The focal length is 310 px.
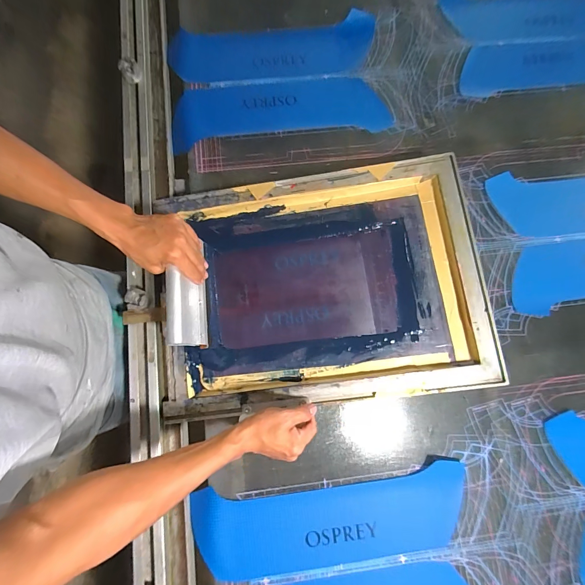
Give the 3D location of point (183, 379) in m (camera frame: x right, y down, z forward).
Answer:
(-0.197, 0.156, 0.557)

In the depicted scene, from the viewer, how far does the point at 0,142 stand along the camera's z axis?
347mm

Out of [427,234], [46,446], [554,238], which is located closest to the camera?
[46,446]

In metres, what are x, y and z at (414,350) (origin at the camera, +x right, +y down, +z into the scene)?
(0.220, 0.105, 0.557)

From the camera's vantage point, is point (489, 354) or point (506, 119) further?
point (506, 119)

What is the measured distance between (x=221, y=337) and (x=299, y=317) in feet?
0.495

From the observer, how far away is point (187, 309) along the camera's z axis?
47.4cm

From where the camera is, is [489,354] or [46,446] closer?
[46,446]

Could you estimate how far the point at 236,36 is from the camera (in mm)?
677

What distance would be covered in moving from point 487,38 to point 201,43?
0.674 metres

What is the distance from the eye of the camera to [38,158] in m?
0.378

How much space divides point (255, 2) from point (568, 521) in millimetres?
1219

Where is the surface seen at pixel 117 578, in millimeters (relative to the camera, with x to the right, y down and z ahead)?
(-646, 1059, 1145)

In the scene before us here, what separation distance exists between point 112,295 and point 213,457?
0.371 m

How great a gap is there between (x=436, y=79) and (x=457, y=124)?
0.412ft

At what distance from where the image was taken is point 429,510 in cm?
54.9

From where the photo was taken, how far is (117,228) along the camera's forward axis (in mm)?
425

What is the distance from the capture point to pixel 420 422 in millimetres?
581

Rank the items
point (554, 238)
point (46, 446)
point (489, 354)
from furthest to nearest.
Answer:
point (554, 238), point (489, 354), point (46, 446)

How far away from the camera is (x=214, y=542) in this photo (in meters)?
0.538

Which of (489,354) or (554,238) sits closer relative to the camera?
(489,354)

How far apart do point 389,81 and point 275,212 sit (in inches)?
16.61

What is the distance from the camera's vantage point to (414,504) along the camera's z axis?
1.803ft
